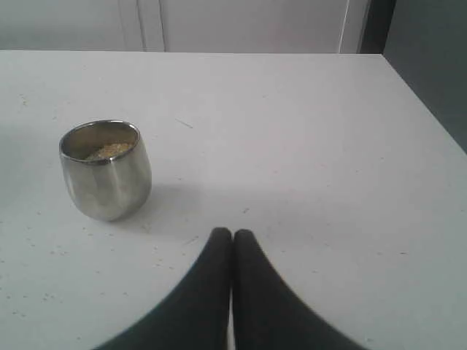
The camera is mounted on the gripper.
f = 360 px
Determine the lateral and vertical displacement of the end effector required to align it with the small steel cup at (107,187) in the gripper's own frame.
Move 10.3 cm left and 5.7 cm down.

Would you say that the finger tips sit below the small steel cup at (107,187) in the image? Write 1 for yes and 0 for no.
1.

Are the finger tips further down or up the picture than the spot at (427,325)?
The finger tips are further up in the picture.

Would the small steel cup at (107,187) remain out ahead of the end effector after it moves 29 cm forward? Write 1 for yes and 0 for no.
0

